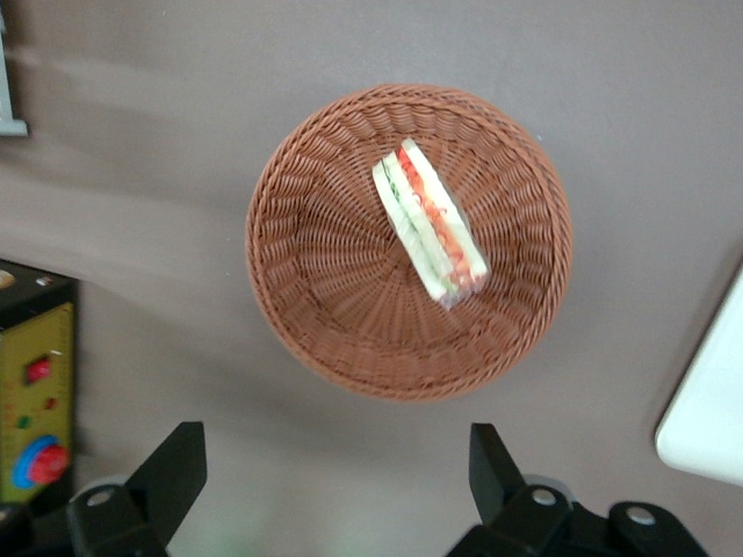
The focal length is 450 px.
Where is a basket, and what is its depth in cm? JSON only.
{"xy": [314, 267], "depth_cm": 46.4}
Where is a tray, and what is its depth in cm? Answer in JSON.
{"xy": [708, 418], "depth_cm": 48.0}
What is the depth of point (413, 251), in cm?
34.7
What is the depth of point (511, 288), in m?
0.446
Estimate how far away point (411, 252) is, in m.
0.348
